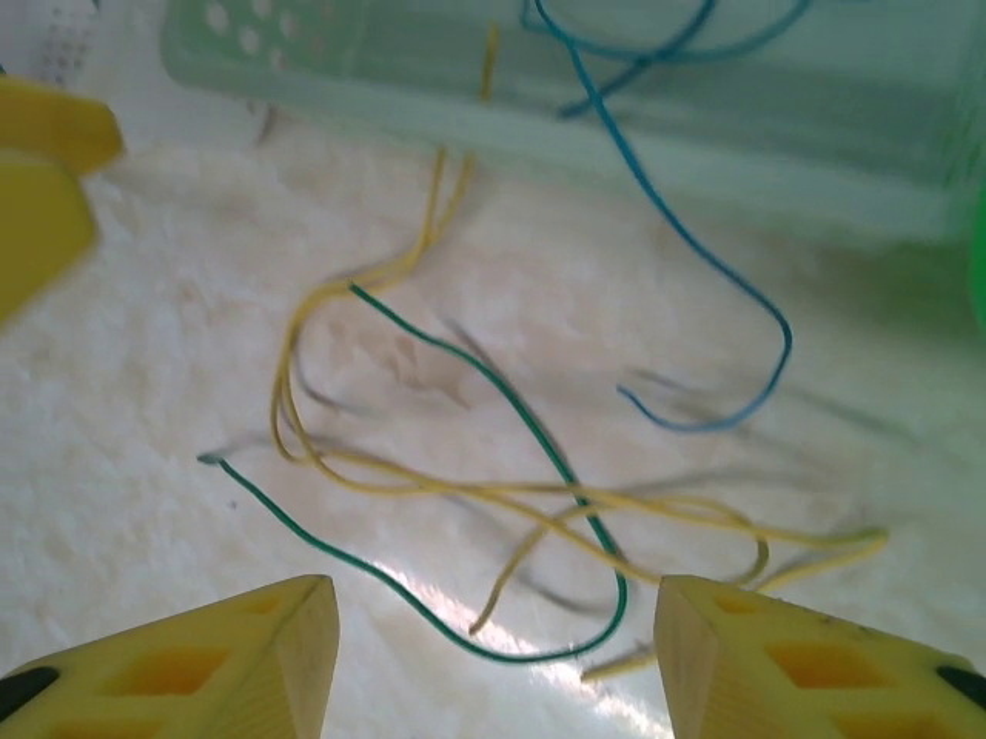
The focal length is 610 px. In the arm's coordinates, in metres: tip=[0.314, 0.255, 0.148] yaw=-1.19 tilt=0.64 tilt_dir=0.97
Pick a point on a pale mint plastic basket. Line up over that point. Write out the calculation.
Pale mint plastic basket: pixel (843, 131)
Spot straight below the gripper: (639, 495)
Error right in the picture ≈ 0.071 m
Error up in the picture ≈ 0.123 m
Picture right, in the arm's axes = (cos(yaw), sin(yaw)) = (cos(-1.19), sin(-1.19)) = (0.372, -0.928)
Picture up, in the arm's axes = (-sin(yaw), cos(yaw)) = (0.928, 0.372)
Move = error right × picture right + error up × picture up = 0.071 × (0.372, -0.928) + 0.123 × (0.928, 0.372) = (0.141, -0.020) m
Target = tip + move = (0.314, 0.255) + (0.141, -0.020) = (0.455, 0.235) m
Distance to move = √(0.141² + (-0.020)²) = 0.142 m
Lined up before moving (within 0.02 m)? 0.142 ≥ 0.02, so no
